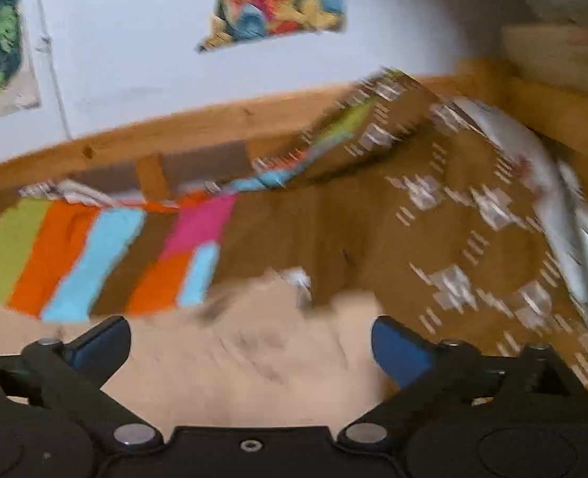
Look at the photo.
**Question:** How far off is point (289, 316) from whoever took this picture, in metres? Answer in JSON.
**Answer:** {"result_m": 0.297}

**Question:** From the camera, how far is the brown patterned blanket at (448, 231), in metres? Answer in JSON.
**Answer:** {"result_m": 0.306}

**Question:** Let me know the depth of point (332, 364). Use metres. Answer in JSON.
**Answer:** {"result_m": 0.265}

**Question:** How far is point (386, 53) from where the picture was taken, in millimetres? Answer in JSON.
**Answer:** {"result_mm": 549}

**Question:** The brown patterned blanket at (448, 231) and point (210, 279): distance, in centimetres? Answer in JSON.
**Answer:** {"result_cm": 23.8}

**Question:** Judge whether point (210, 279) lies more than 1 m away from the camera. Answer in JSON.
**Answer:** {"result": false}

